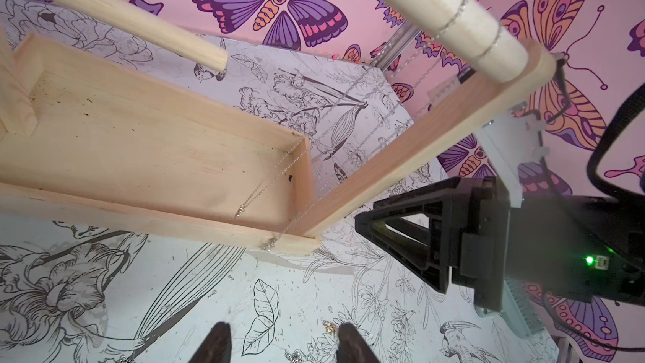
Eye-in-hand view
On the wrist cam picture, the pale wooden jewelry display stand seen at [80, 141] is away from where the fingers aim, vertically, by 0.02 m up.
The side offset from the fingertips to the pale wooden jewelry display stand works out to 0.19 m left.
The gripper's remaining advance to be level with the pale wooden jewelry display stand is 0.17 m.
